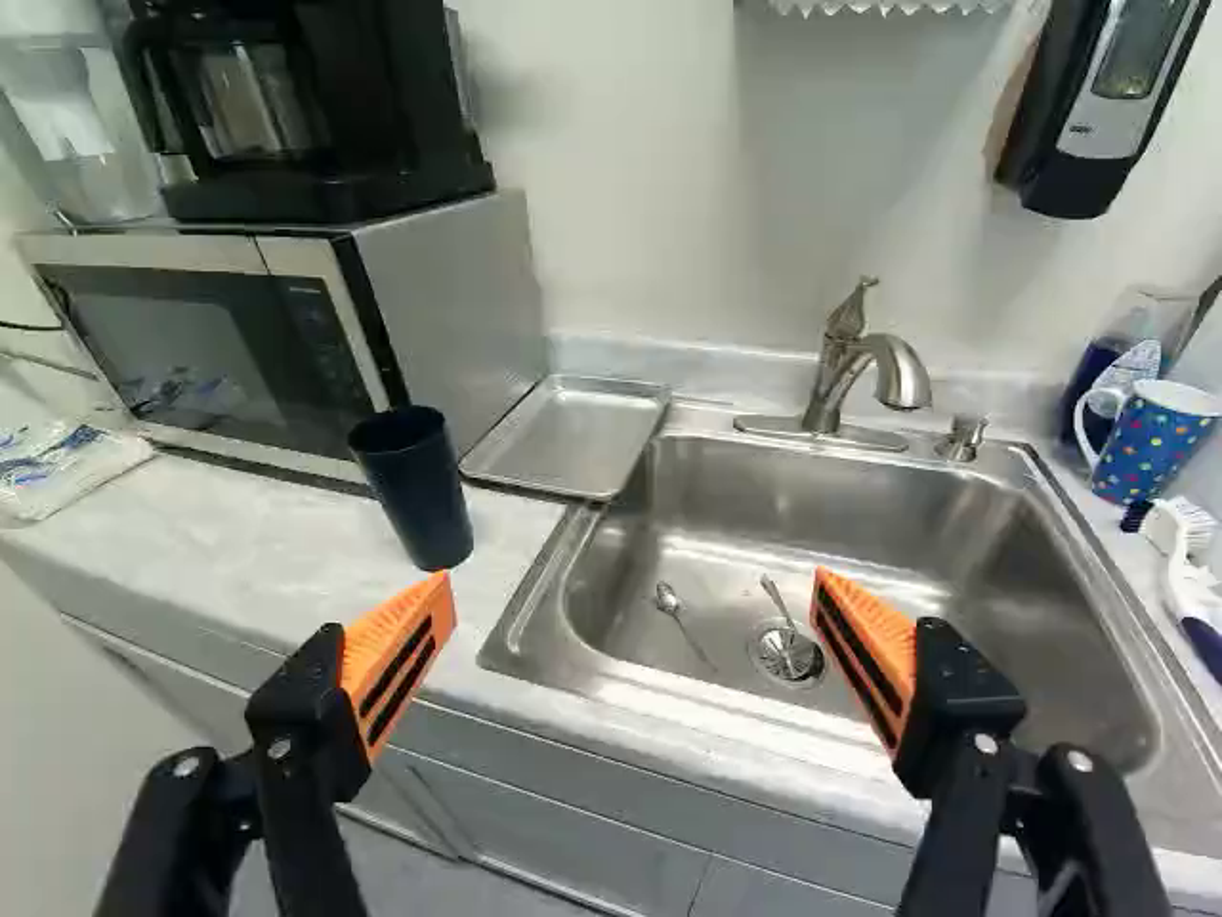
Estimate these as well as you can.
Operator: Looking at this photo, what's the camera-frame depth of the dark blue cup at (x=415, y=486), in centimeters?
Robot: About 43.5 centimeters.
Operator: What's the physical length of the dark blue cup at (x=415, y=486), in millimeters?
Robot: About 180 millimeters.
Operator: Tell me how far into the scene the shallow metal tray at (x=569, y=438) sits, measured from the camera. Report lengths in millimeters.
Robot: About 723 millimeters.
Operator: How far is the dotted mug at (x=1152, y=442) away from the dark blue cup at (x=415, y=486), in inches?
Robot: About 32.4 inches.
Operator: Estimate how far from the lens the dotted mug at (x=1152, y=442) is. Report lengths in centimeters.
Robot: About 51.6 centimeters.
